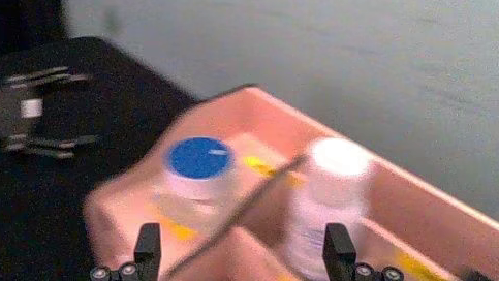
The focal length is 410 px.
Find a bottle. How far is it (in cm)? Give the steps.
Pixel: (333, 195)
Edges: (290, 205), (359, 221)
Size in the image = √((359 - 290)² + (221 - 205)²) = 71 px
Real size ≈ 4.2 cm
Depth = focal length × real size / size in the image = 410 × 4.2 / 71 = 24.3 cm
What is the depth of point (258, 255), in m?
0.281
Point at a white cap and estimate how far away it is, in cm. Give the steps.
Pixel: (340, 172)
Edges: (338, 205), (340, 139)
Size in the image = √((340 - 338)² + (205 - 139)²) = 66 px
Real size ≈ 3.9 cm
Depth = focal length × real size / size in the image = 410 × 3.9 / 66 = 24.2 cm
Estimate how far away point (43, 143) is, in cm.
35.8
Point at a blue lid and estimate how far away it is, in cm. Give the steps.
Pixel: (199, 158)
Edges: (167, 158), (231, 158)
Size in the image = 231 - 167 = 64 px
Real size ≈ 4.9 cm
Depth = focal length × real size / size in the image = 410 × 4.9 / 64 = 31.4 cm
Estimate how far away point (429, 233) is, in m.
0.300
